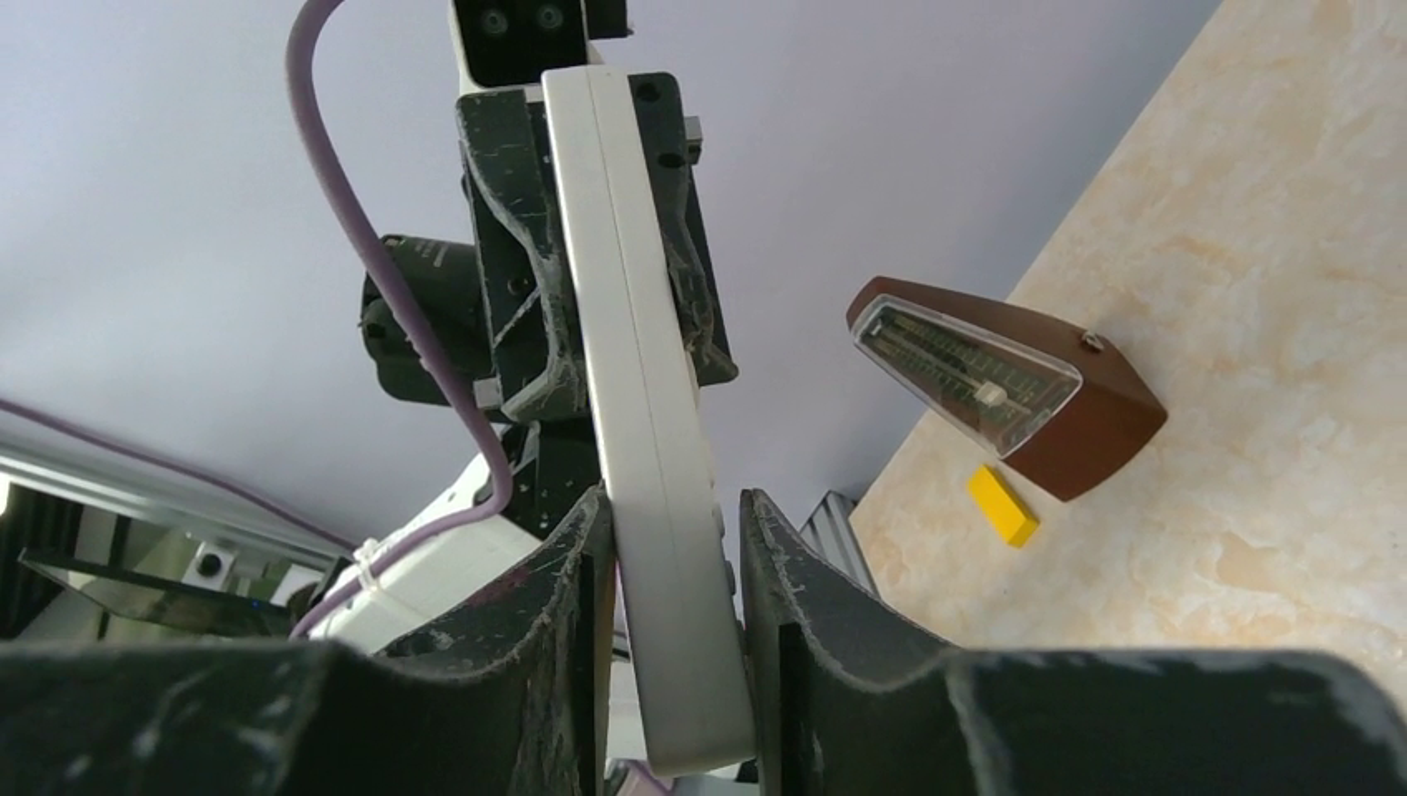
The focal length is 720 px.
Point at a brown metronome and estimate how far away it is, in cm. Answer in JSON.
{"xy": [1022, 377], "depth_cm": 45.5}
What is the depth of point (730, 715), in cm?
11.9
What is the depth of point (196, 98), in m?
0.564
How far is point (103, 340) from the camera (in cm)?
66.0
